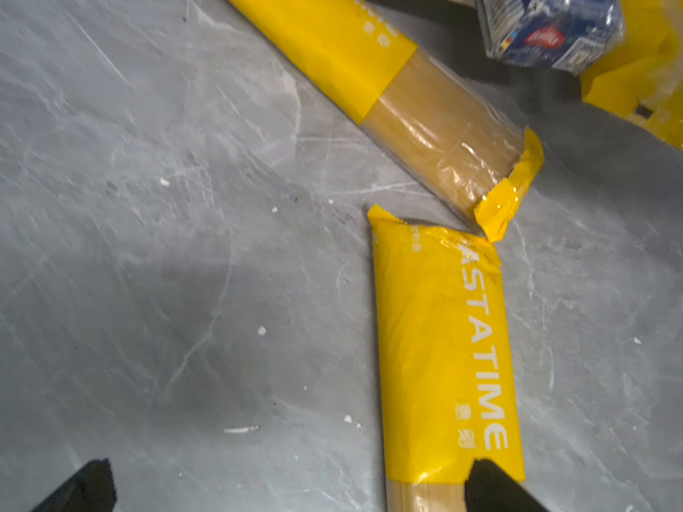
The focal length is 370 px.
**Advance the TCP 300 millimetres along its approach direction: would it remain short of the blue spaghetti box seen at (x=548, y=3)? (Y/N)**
N

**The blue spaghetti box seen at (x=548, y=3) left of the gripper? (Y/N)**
N

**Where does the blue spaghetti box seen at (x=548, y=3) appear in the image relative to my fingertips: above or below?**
above

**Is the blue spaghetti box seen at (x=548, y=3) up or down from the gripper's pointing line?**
up

